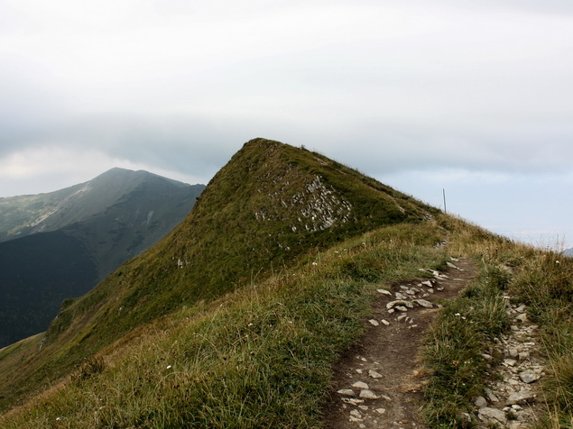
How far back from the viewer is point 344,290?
961 centimetres

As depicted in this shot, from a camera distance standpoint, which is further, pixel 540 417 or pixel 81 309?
pixel 81 309

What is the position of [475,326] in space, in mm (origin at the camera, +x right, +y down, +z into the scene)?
(3953, 2347, 7395)

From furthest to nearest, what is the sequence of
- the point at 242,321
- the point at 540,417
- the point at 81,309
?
1. the point at 81,309
2. the point at 242,321
3. the point at 540,417

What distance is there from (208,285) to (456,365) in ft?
101

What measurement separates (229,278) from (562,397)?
30.3m

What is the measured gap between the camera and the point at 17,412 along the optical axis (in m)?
10.3

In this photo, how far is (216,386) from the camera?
5394 millimetres

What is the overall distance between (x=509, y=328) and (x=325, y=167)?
34.6 m

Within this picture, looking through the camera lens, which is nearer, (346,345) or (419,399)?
(419,399)

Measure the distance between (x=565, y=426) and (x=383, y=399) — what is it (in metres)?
2.40

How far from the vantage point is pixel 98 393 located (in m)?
6.67

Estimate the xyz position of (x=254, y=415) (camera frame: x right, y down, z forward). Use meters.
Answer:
(-0.42, 2.77, 4.98)

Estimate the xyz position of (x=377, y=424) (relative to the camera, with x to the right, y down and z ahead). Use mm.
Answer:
(1362, 3121, 5357)

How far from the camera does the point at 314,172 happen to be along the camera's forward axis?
127ft

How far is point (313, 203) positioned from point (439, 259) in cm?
2257

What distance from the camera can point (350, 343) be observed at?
734 cm

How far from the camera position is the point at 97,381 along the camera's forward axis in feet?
25.9

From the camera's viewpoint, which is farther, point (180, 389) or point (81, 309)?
point (81, 309)

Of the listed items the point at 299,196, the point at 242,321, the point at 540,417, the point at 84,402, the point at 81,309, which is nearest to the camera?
the point at 540,417

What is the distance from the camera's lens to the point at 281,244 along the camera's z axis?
1333 inches

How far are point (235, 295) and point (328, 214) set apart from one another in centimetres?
2136

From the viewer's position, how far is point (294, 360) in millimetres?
6352
